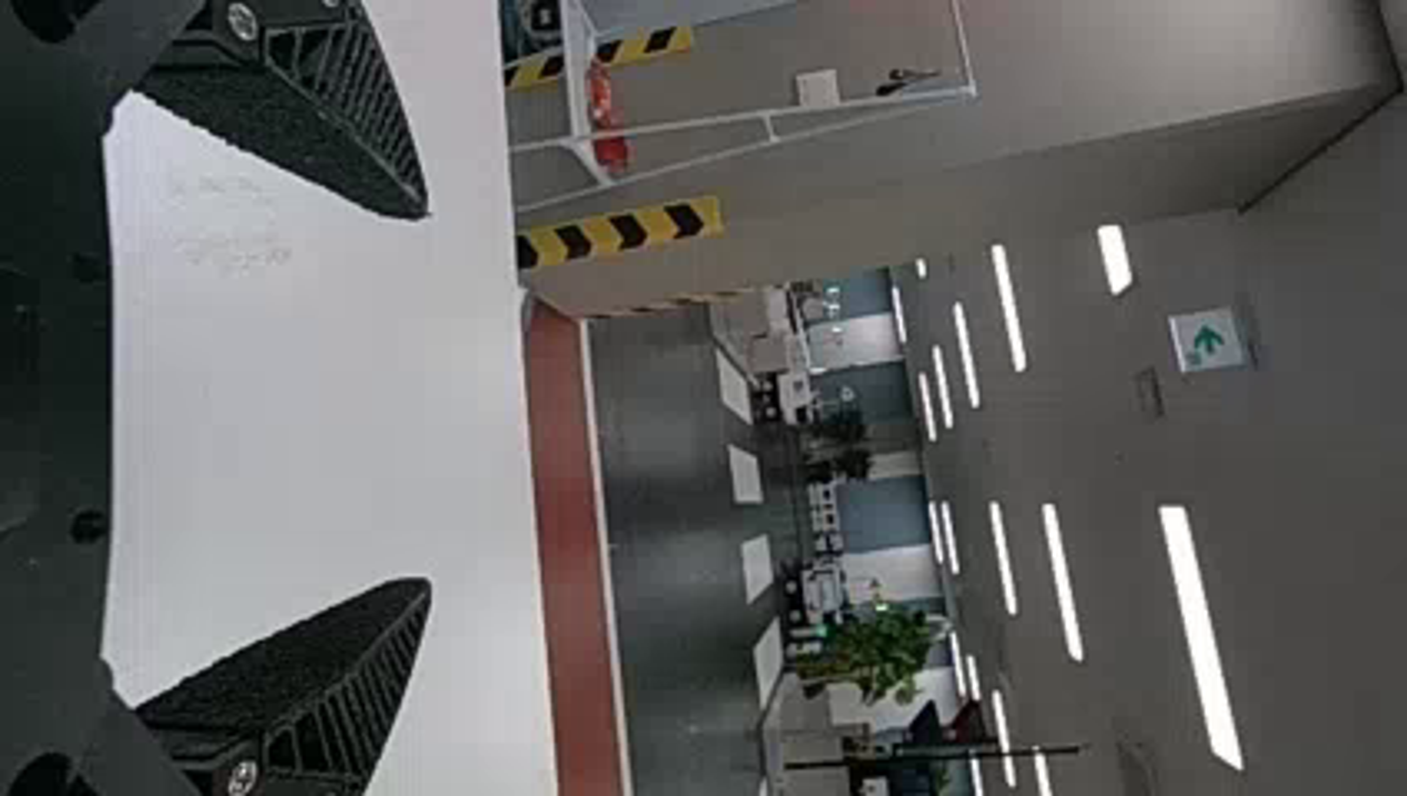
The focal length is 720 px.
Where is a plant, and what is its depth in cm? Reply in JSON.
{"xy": [871, 655], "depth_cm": 790.1}
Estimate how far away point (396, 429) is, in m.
0.458
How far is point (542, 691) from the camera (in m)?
0.593
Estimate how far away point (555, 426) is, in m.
2.849
